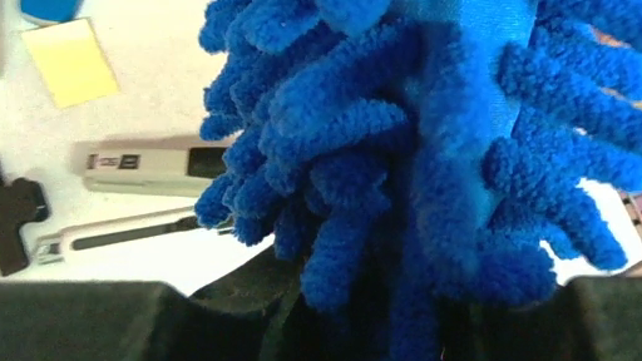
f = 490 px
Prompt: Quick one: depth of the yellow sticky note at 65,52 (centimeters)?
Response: 44.8

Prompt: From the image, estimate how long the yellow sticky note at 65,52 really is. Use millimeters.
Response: 76

